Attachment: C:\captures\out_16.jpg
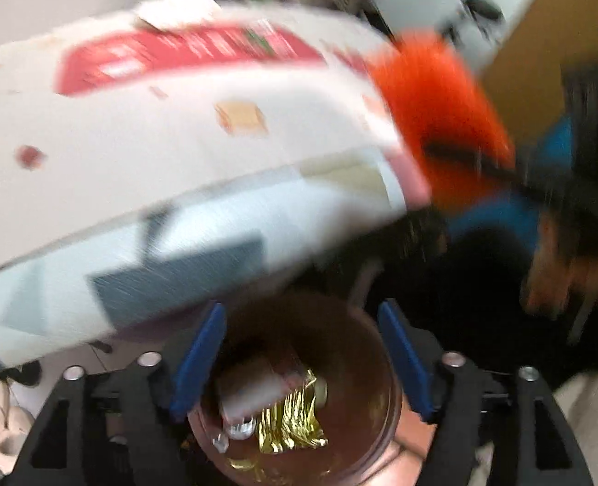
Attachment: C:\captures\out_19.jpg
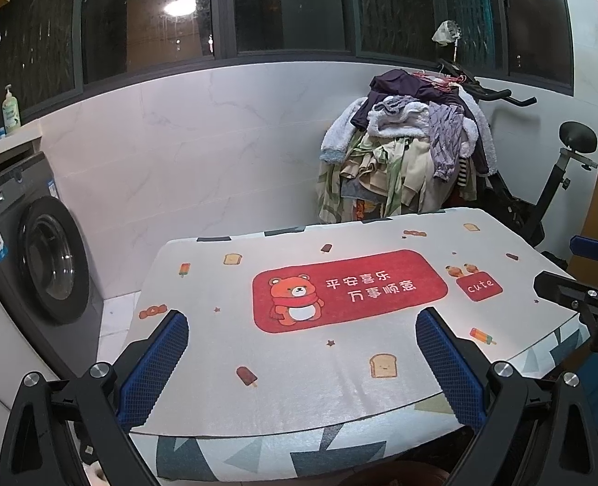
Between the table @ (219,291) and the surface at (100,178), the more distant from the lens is the surface at (100,178).
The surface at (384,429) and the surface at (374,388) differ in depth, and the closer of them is the surface at (384,429).
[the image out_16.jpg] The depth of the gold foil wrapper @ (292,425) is 389 mm.
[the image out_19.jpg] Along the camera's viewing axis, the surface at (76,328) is 836 mm out.
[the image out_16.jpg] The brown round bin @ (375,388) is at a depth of 348 mm.
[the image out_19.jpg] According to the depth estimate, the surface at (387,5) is 1289 mm from the camera.
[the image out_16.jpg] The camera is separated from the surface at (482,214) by 796 mm.
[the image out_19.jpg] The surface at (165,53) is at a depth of 1000 mm.
